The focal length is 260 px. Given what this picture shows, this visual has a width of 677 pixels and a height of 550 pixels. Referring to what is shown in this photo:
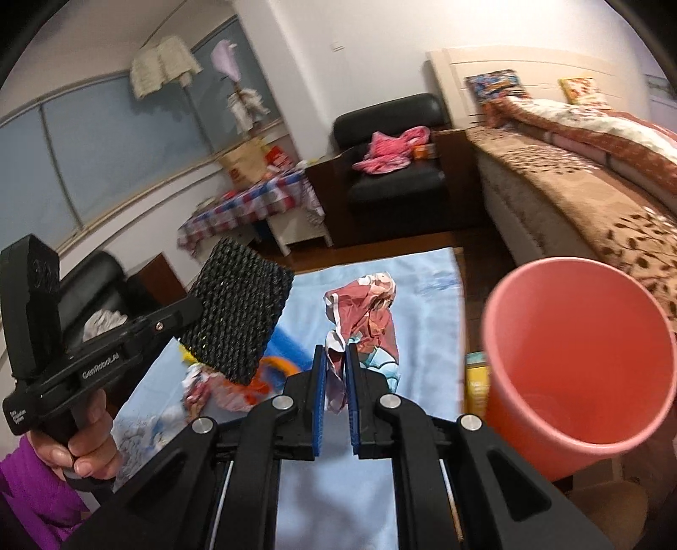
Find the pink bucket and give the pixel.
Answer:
(580,368)

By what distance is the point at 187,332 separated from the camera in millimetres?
168

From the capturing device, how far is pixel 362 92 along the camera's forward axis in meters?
1.536

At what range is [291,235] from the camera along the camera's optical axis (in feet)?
5.749

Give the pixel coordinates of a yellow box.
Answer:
(475,380)

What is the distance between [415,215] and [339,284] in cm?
108.9

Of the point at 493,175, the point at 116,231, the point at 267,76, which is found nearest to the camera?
the point at 493,175

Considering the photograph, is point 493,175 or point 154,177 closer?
point 493,175

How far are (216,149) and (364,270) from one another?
259.2cm

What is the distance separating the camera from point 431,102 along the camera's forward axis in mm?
1350

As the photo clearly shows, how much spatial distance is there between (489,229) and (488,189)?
28.1 centimetres

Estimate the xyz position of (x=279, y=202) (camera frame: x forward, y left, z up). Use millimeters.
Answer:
(1540, 358, 530)

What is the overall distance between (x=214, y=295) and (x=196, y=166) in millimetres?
2506

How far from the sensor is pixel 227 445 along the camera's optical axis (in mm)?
62

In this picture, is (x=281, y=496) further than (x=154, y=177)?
No

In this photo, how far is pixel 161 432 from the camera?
10.22 inches

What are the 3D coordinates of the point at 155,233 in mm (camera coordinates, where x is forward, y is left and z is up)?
(1715, 1471, 440)

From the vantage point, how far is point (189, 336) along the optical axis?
168 mm

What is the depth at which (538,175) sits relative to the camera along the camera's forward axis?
46.9cm
